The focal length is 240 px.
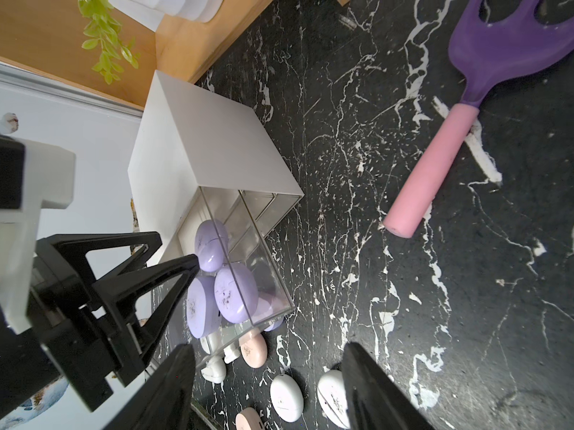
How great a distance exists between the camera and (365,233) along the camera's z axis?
0.838 feet

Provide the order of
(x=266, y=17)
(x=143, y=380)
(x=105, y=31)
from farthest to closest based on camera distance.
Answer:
(x=143, y=380), (x=266, y=17), (x=105, y=31)

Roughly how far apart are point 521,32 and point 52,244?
1.197 feet

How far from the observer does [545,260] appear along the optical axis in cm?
17.4

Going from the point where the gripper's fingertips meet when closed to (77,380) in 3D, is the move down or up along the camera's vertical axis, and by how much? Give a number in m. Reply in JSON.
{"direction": "down", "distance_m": 0.043}

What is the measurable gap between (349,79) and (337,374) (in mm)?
297

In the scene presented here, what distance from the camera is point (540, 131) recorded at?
0.575 feet

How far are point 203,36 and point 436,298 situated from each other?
0.40m

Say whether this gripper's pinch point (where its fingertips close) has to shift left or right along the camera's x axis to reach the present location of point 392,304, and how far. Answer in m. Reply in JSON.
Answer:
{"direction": "right", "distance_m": 0.106}

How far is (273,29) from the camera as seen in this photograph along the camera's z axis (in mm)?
343

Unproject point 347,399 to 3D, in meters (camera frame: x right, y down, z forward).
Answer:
(0.022, 0.064, 0.090)

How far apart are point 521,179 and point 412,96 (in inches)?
4.02

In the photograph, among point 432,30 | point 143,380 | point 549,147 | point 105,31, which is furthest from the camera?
point 143,380

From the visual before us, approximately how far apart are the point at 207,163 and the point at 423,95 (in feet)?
0.67

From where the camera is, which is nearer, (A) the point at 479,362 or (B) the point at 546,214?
(B) the point at 546,214

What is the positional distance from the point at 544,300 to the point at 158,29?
62.5 cm

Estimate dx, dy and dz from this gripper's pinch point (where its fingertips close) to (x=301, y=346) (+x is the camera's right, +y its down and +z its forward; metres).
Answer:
(0.024, 0.107, 0.218)

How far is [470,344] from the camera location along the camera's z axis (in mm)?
199

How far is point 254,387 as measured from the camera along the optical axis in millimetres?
376

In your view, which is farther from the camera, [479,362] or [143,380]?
[143,380]

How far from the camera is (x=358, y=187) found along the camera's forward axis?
0.26m

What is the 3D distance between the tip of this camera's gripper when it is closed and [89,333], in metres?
0.14

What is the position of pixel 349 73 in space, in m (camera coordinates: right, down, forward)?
(0.066, -0.142, 0.266)

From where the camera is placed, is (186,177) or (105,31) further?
(105,31)

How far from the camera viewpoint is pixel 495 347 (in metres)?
0.19

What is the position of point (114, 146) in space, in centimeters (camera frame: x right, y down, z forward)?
(-53.6, -19.8, 70.8)

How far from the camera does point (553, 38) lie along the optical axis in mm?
167
